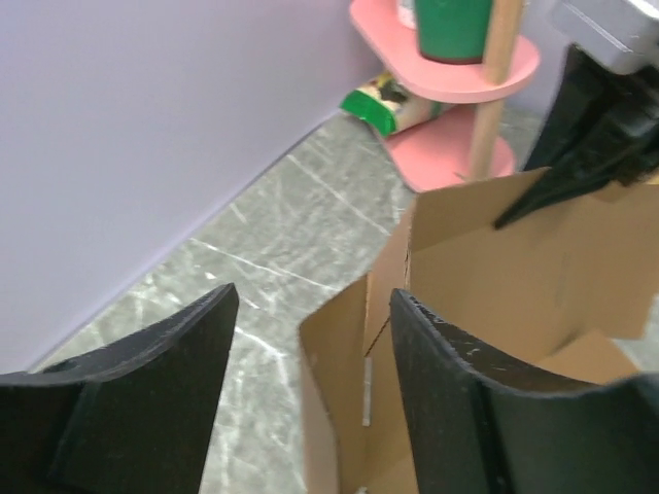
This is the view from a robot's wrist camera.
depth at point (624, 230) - 385 mm
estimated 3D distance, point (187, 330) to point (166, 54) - 522 mm
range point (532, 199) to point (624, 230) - 197 mm
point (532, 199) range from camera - 261 mm
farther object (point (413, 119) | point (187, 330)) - point (413, 119)
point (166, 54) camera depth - 512 mm
